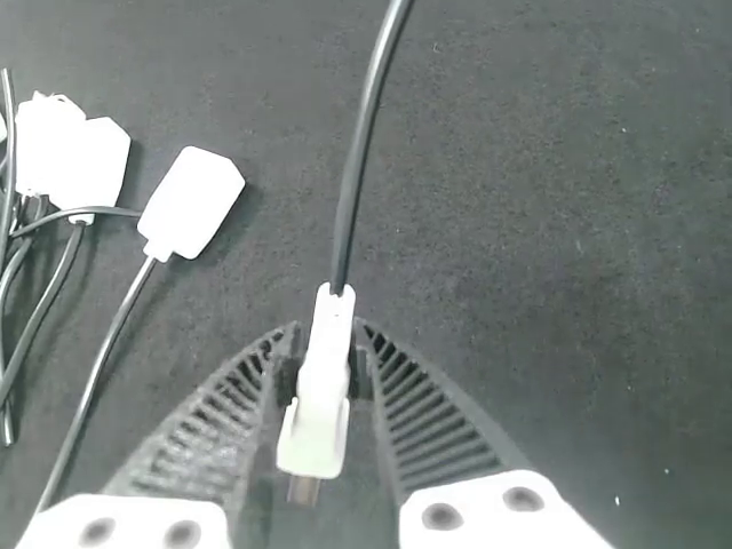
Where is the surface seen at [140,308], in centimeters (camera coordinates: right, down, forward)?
(-10.3, 2.0, 24.4)

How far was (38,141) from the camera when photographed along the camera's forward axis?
0.885ft

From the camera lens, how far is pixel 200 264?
246mm

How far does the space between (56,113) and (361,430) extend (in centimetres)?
22.9

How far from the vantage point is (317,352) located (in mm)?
120

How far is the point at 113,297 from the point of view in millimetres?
250

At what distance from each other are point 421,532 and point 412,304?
0.144m

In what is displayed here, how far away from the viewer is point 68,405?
234mm

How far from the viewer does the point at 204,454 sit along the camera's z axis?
0.284ft

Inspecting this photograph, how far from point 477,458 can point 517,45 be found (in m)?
0.224

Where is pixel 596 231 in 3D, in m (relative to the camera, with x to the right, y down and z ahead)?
(0.095, -0.014, 0.209)

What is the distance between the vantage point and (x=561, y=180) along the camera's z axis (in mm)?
221

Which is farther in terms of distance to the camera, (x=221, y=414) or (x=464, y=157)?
(x=464, y=157)

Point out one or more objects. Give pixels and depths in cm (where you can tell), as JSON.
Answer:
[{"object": "white two-prong plug", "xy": [321, 383], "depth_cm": 11.9}, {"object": "black cord", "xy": [366, 137]}]

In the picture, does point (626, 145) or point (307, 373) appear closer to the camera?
point (307, 373)

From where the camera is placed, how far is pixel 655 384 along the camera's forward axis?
18.4cm

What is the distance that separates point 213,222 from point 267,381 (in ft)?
0.499

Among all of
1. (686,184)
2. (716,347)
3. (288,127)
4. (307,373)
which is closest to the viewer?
(307,373)
